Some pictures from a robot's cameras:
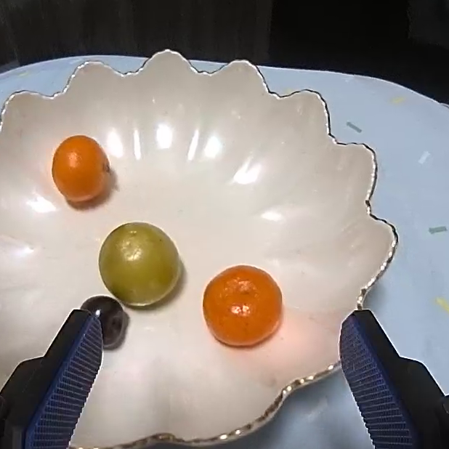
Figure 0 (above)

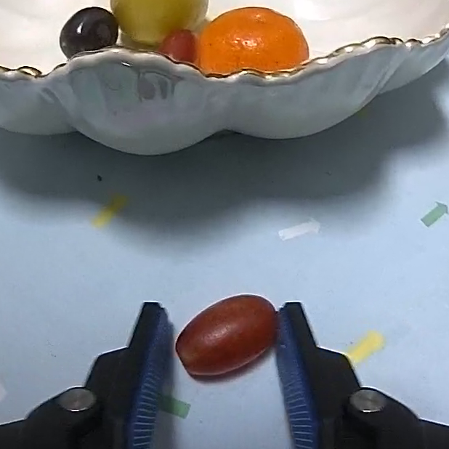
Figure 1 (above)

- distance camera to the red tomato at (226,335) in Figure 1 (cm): 11.3
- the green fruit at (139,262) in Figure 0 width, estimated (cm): 5.0
